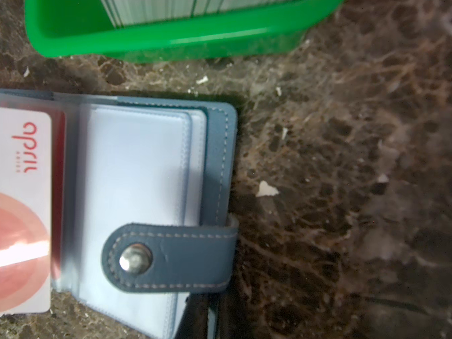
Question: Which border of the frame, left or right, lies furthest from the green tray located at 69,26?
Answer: right

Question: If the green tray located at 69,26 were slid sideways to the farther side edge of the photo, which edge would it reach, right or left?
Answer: right

